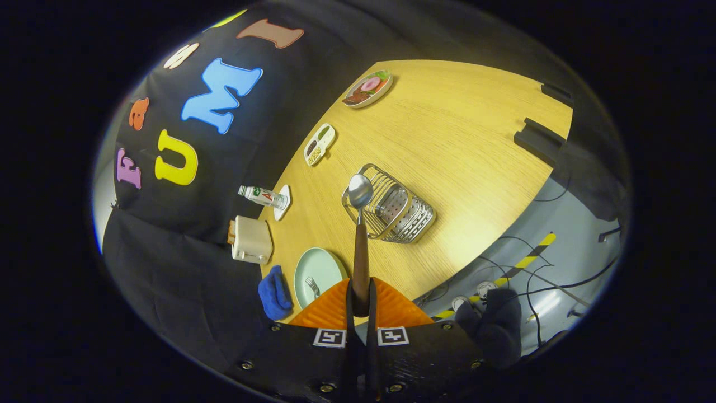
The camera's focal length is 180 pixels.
Along the camera's viewing axis, the green plate seen at <315, 268> is 398mm out.
Looking through the camera, pixel <282, 94> is about 514mm away.
The camera sees the desk seen at <464, 145> at a depth of 239mm.
Out of pixel <404, 314> and pixel <386, 116>, closest to the camera is pixel <404, 314>.
Of pixel <268, 251> and pixel <213, 246>, the camera is closer to pixel <268, 251>.
Looking at pixel <326, 82> and pixel <399, 108>, what sits nearer the lens is pixel <399, 108>.
